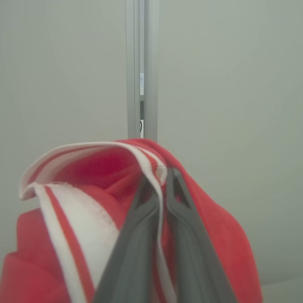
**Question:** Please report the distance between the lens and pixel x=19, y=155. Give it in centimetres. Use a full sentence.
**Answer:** Along the camera's viewing axis, pixel x=19, y=155 is 52.9 cm out.

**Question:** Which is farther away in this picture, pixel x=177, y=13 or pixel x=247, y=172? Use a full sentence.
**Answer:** Comparing pixel x=247, y=172 and pixel x=177, y=13, the more distant object is pixel x=247, y=172.

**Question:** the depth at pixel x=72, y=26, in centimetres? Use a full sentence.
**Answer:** Pixel x=72, y=26 lies at roughly 51.1 cm from the camera.

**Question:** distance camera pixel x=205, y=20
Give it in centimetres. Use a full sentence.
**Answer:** In camera coordinates, pixel x=205, y=20 has a depth of 56.4 cm.

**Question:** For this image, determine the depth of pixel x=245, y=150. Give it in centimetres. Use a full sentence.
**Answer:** In this image, the depth of pixel x=245, y=150 is roughly 64.2 cm.

